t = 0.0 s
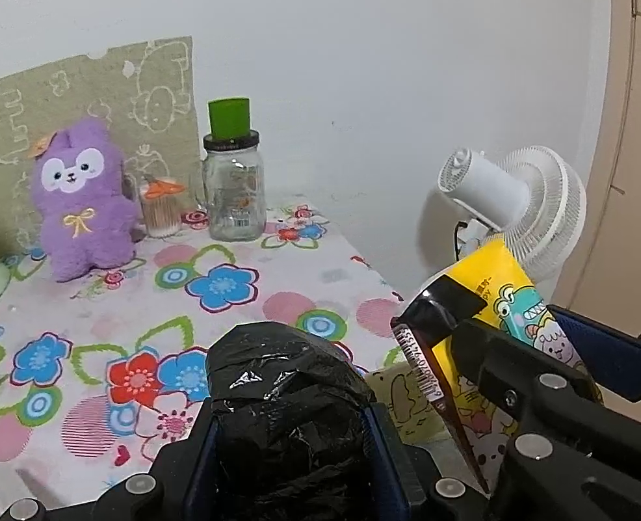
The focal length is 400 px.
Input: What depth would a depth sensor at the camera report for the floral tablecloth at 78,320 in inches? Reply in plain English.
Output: Its depth is about 15.1 in.
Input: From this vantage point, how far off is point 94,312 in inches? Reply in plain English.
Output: Point 94,312 sits about 15.6 in away.
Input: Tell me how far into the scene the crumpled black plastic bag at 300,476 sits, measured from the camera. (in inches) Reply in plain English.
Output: I'd say 3.5 in.
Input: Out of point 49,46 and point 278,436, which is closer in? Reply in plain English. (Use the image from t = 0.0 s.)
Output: The closer one is point 278,436.
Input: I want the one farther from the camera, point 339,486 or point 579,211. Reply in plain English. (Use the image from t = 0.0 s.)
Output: Farther: point 579,211
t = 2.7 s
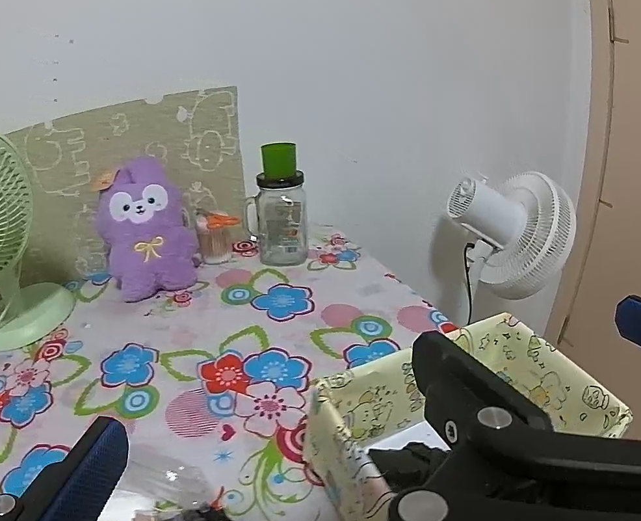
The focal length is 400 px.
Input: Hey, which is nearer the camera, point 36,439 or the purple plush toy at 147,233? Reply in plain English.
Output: Closer: point 36,439
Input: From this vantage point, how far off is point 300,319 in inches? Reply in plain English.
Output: About 19.7 in.
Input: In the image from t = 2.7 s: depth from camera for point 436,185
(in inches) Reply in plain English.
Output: The depth is 34.9 in.
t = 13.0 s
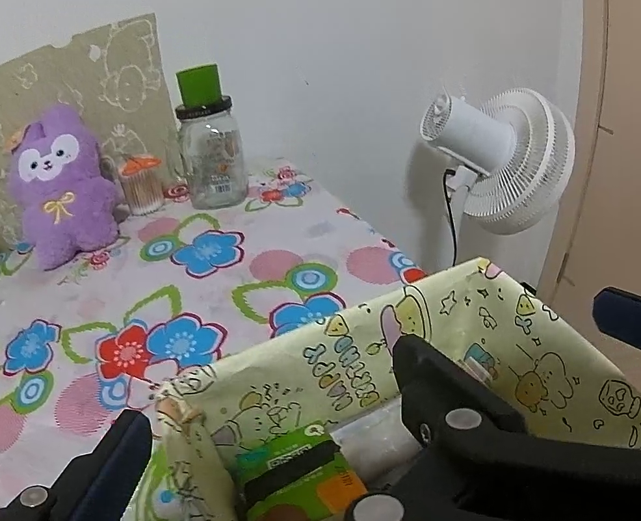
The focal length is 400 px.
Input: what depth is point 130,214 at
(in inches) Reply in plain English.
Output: Depth: 20.9 in.
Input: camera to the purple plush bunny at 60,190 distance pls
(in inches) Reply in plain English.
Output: 16.5 in from the camera.
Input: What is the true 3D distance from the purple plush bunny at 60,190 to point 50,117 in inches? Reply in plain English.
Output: roughly 5.2 in
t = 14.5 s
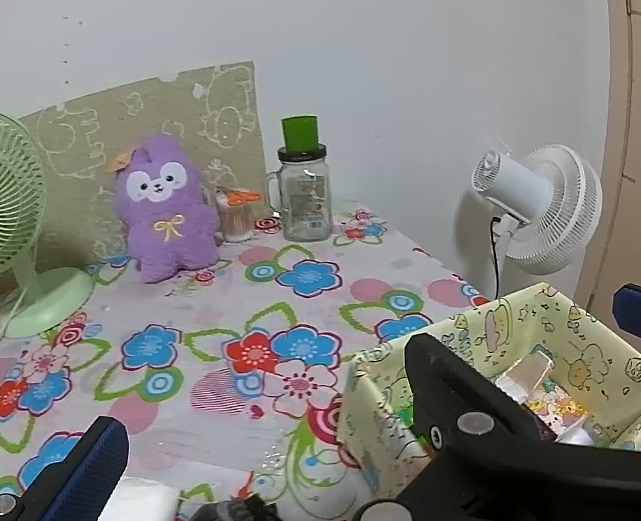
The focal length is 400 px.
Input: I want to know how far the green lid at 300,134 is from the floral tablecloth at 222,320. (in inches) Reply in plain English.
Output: About 11.2 in.
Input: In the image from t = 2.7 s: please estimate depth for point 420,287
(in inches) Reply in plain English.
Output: The camera is 39.2 in from point 420,287.
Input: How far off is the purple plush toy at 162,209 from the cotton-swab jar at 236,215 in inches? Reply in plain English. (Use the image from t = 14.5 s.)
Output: Looks like 4.9 in.
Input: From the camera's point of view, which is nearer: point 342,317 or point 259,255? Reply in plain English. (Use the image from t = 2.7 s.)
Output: Going with point 342,317.
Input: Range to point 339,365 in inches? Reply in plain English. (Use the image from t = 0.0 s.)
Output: Around 4.2 in.
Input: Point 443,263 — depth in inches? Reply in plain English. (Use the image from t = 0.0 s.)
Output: 37.1 in or so.
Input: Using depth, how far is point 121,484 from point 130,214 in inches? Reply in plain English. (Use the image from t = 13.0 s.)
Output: 20.5 in or so.
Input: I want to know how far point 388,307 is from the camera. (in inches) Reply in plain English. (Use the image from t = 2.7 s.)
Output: Maybe 20.6 in.
